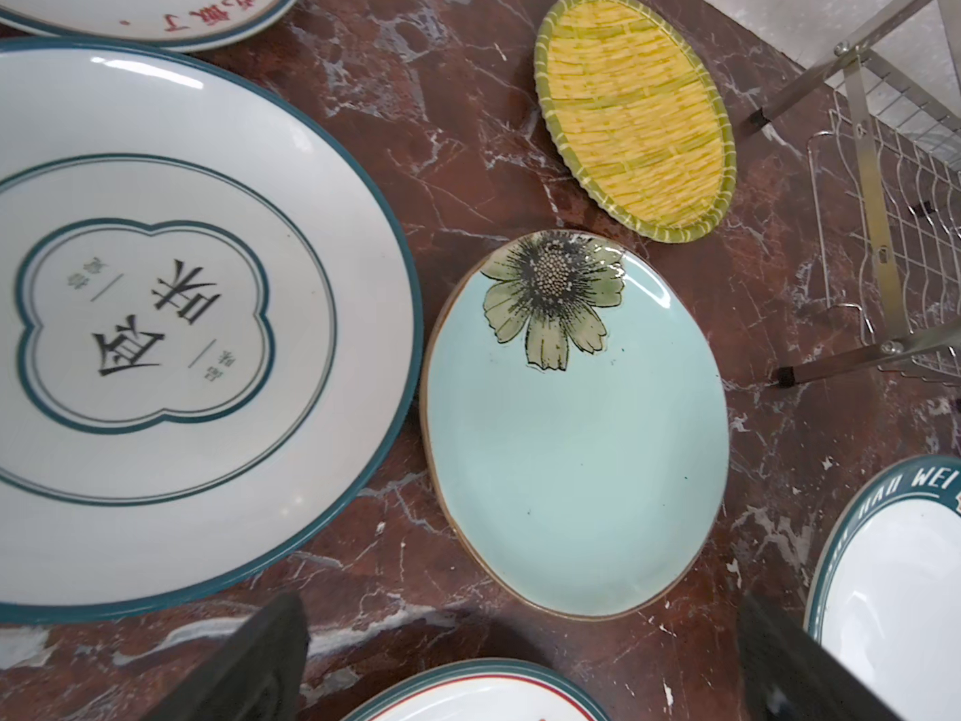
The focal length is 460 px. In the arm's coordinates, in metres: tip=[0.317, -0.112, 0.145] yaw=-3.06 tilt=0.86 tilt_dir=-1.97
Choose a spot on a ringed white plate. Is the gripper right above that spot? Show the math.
Ringed white plate: pixel (123, 321)
Where the gripper would land: (381, 554)
Gap right in the picture ≈ -0.106 m
Gap up in the picture ≈ 0.086 m
Picture right, in the arm's axes = (cos(yaw), sin(yaw)) = (cos(-3.06), sin(-3.06)) = (-0.997, -0.082)
Picture up, in the arm's axes = (-sin(yaw), cos(yaw)) = (0.082, -0.997)
Move = gap right × picture right + gap up × picture up = -0.106 × (-0.997, -0.082) + 0.086 × (0.082, -0.997) = (0.113, -0.077) m
Goal = tip + move = (0.317, -0.112) + (0.113, -0.077) = (0.430, -0.189) m
Length of the move = √(0.113² + (-0.077)²) = 0.137 m
Lined up (within 0.02 m)? 0.137 ≥ 0.02, so no
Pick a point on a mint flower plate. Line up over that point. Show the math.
Mint flower plate: pixel (575, 448)
Where the gripper would land: (381, 554)
Gap right in the picture ≈ 0.102 m
Gap up in the picture ≈ 0.048 m
Picture right, in the arm's axes = (cos(yaw), sin(yaw)) = (cos(-3.06), sin(-3.06)) = (-0.997, -0.082)
Picture up, in the arm's axes = (-sin(yaw), cos(yaw)) = (0.082, -0.997)
Move = gap right × picture right + gap up × picture up = 0.102 × (-0.997, -0.082) + 0.048 × (0.082, -0.997) = (-0.098, -0.056) m
Goal = tip + move = (0.317, -0.112) + (-0.098, -0.056) = (0.219, -0.168) m
Length of the move = √((-0.098)² + (-0.056)²) = 0.113 m
Lined up before moving (within 0.02 m)? 0.113 ≥ 0.02, so no
